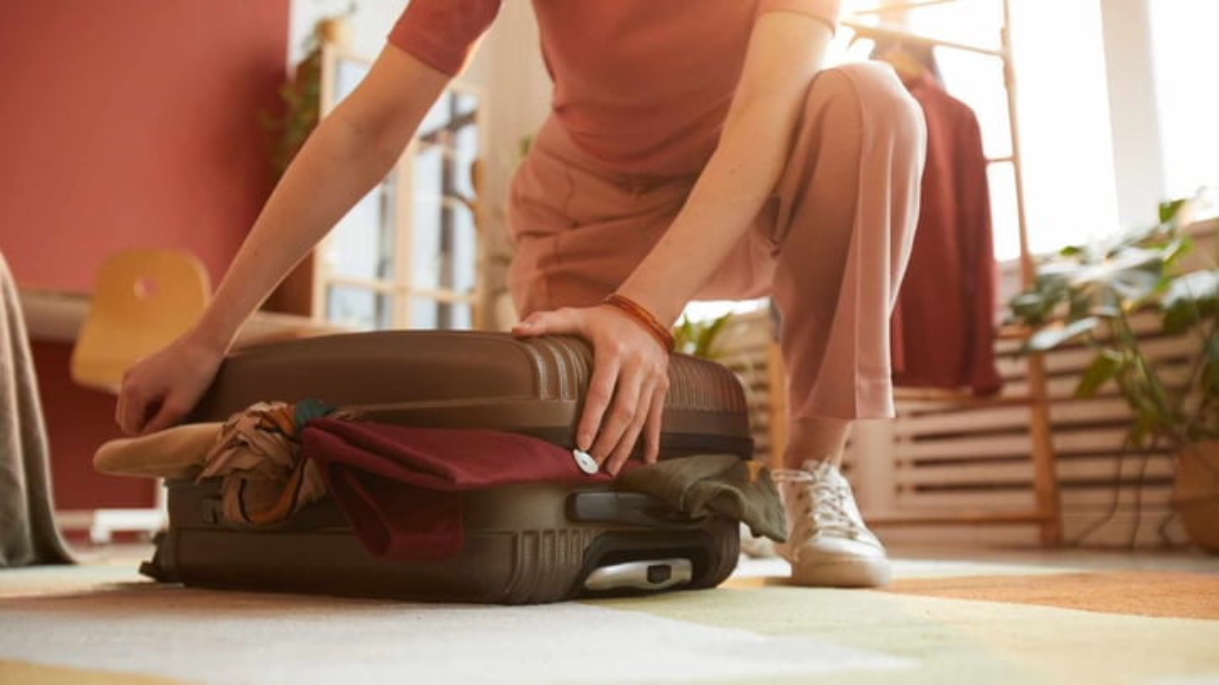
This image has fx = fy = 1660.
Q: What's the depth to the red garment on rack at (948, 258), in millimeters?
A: 3324 mm
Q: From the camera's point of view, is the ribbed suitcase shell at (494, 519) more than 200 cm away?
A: No
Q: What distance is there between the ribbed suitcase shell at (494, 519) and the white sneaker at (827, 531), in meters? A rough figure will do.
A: 0.46 m
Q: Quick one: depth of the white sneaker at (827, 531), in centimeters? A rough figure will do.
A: 180 cm
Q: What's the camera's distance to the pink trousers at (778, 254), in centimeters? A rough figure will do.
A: 191 cm
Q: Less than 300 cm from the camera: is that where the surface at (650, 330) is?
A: Yes
